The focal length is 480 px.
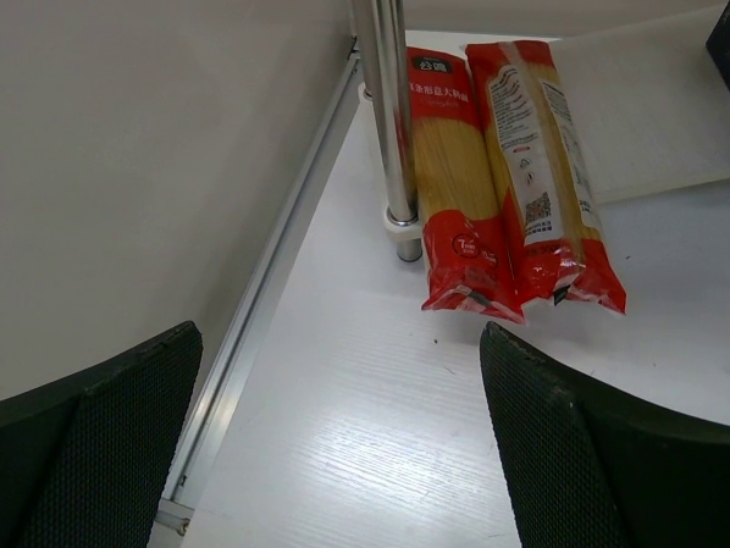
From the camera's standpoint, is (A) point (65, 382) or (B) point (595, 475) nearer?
(B) point (595, 475)

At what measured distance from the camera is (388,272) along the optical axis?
47.2cm

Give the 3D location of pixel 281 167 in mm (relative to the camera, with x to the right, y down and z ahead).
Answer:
(-99, -125, 565)

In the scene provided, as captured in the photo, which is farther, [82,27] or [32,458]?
[82,27]

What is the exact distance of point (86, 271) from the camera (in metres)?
0.334

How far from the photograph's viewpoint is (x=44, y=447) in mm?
75

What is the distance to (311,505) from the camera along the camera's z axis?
378 millimetres

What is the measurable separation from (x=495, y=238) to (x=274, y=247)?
0.848ft

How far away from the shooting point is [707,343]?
1.302 ft

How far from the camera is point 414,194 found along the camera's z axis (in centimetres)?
38.4

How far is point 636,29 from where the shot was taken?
489 mm

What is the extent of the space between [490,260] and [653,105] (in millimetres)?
248

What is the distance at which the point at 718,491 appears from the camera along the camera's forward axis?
52 mm

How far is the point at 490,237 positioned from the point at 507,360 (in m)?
0.255

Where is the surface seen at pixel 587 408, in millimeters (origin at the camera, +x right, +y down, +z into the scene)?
(38, 23, 81)

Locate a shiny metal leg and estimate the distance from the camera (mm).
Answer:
[387,99], 298 mm

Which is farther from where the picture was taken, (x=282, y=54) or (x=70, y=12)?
(x=282, y=54)

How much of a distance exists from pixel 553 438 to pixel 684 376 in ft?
1.225
